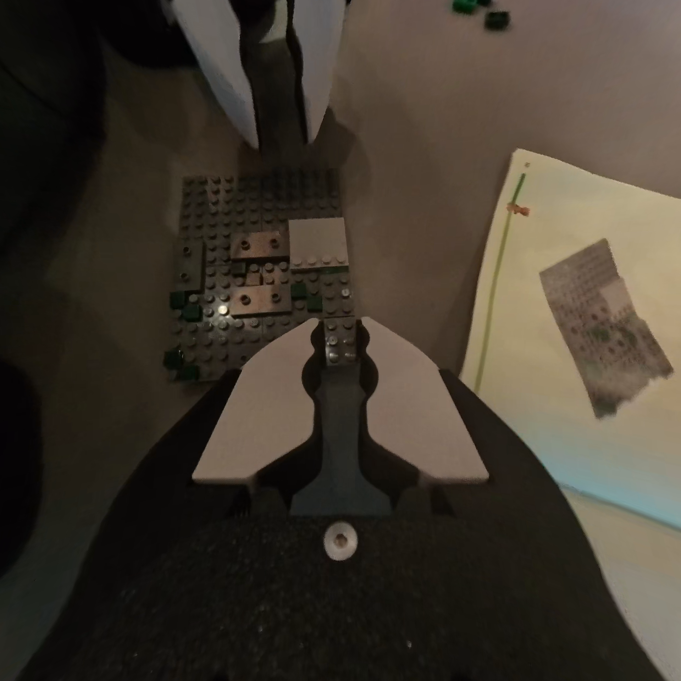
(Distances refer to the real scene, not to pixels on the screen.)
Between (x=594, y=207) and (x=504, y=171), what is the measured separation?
0.058 meters

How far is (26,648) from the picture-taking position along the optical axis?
13.5cm

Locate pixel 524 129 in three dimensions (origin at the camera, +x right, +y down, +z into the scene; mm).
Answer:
(122, -140, 190)

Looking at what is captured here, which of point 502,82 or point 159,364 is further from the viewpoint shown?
point 502,82

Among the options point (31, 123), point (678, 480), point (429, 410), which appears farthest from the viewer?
point (31, 123)

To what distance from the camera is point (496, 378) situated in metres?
0.139

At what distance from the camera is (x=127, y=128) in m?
0.193

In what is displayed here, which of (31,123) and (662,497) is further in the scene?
(31,123)

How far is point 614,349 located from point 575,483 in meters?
0.071

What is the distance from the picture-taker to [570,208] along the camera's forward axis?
177mm

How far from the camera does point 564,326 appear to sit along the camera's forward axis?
152 millimetres

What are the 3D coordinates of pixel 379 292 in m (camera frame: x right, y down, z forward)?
(0.023, -0.028, 0.169)

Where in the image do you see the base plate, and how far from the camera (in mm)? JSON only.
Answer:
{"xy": [236, 228], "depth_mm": 173}

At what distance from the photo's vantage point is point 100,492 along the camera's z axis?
149 millimetres

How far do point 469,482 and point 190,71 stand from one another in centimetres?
29.4

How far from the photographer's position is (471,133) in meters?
0.190

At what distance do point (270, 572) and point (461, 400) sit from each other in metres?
0.063

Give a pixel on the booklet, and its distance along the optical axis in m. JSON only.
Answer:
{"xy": [575, 435], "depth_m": 0.133}

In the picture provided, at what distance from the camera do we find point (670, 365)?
14.7 centimetres
